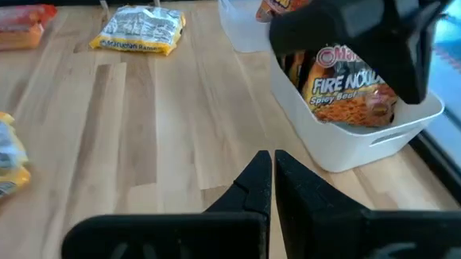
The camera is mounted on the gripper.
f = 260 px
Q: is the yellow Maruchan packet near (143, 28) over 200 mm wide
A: no
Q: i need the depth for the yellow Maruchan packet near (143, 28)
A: About 43.5 cm.
